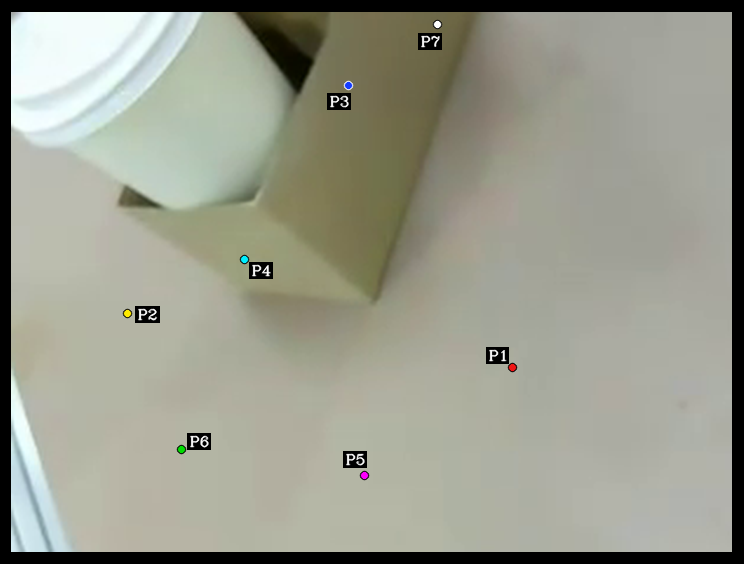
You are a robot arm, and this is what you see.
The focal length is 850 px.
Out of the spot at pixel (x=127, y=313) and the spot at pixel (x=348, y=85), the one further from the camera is the spot at pixel (x=127, y=313).
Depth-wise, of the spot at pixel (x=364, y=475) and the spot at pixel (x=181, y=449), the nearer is the spot at pixel (x=364, y=475).
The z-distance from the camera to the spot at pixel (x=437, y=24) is 15.9 inches.
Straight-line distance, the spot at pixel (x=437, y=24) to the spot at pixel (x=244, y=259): 5.7 inches.
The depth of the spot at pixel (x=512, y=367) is 13.4 inches.
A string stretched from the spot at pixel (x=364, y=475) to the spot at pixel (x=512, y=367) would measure 3.0 inches.
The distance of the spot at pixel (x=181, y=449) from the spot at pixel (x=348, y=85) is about 7.4 inches.
